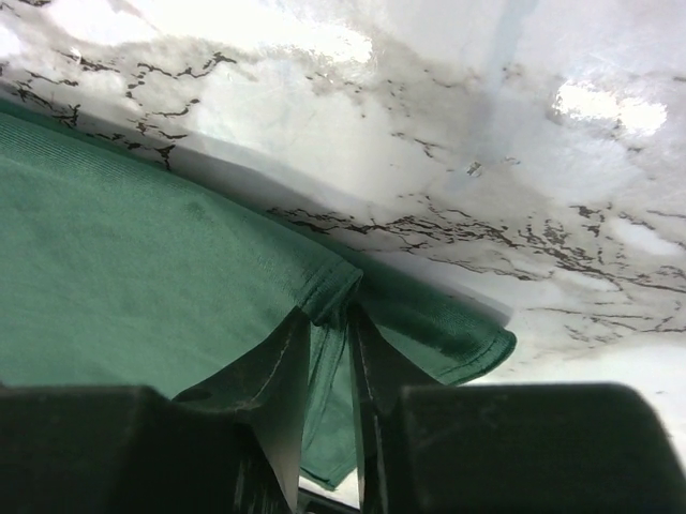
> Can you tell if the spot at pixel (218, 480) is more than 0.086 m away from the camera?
no
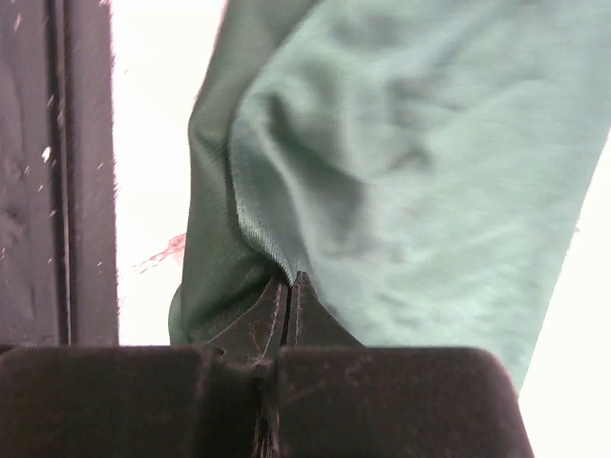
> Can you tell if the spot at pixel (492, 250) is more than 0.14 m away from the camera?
yes
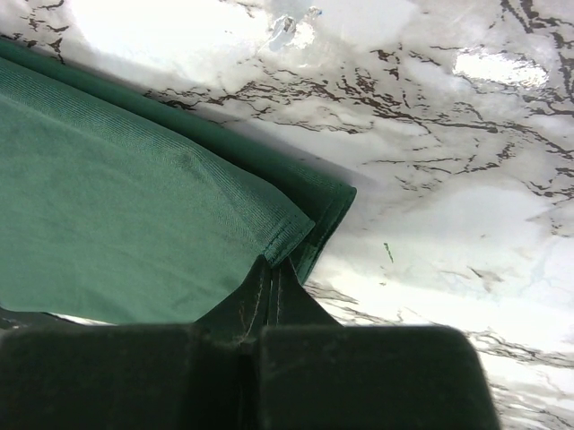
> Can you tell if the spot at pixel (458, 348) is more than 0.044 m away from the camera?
no
